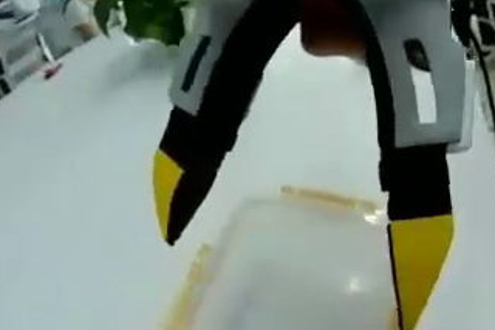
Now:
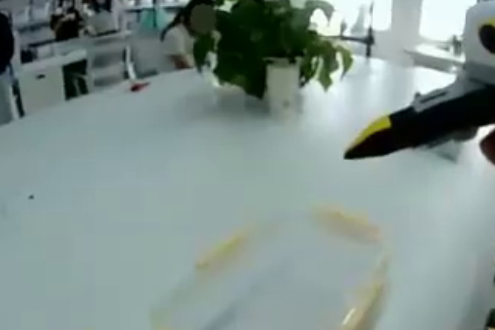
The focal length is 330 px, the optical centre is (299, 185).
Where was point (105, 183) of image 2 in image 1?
[34, 207]
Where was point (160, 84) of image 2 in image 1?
[75, 60]
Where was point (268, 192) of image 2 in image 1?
hidden
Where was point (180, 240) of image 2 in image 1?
[130, 262]
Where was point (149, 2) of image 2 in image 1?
out of view
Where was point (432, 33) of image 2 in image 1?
out of view
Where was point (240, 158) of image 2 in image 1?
hidden
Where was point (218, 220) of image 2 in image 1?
hidden
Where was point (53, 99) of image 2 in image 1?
out of view
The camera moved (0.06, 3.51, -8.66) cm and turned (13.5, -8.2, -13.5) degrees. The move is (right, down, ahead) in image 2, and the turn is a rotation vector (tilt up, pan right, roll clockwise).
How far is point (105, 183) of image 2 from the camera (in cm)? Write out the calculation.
Match in image 1: (34, 207)
Lens distortion: too large to triangulate
Depth ≈ 43.9 cm
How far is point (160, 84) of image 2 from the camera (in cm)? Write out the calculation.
Match in image 1: (75, 60)
Lens distortion: too large to triangulate
Depth ≈ 101.5 cm
